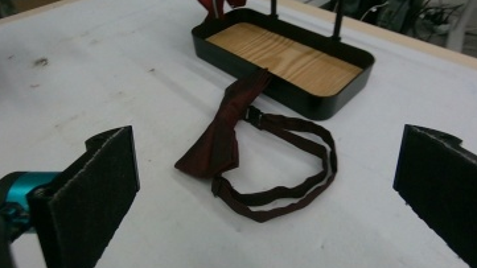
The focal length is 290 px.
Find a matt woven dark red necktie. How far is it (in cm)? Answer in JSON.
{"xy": [210, 157], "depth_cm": 22.4}
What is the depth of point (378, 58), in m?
0.342
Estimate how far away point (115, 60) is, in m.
0.368
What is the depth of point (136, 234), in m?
0.200
